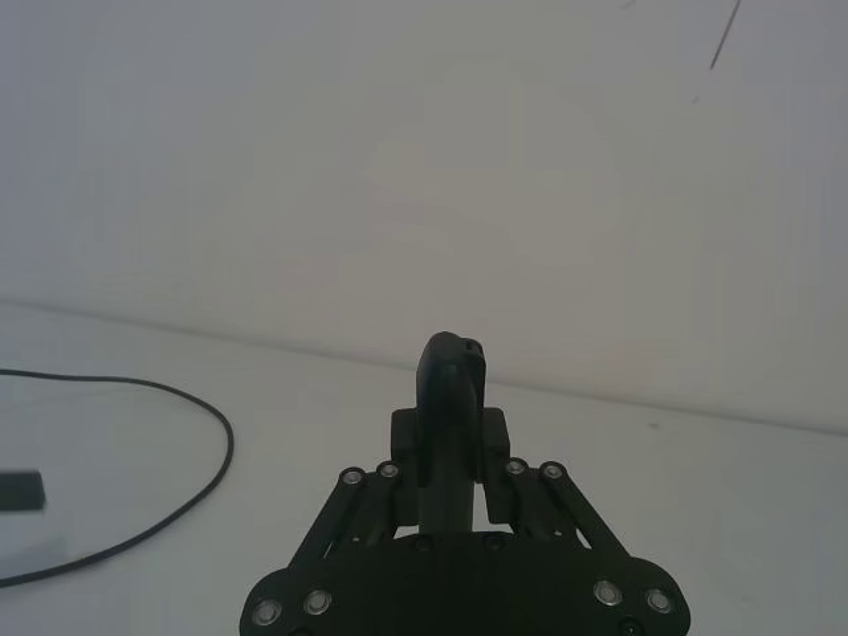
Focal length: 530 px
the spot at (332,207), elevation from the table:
17.0 cm
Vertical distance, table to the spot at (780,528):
0.0 cm
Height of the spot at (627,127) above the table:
26.0 cm
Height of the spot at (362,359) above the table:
0.0 cm
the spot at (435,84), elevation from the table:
28.7 cm
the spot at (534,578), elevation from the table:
20.9 cm
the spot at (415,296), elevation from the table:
8.3 cm
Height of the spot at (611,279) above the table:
12.4 cm
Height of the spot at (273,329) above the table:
2.1 cm
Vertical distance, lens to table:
28.5 cm
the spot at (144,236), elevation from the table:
11.7 cm
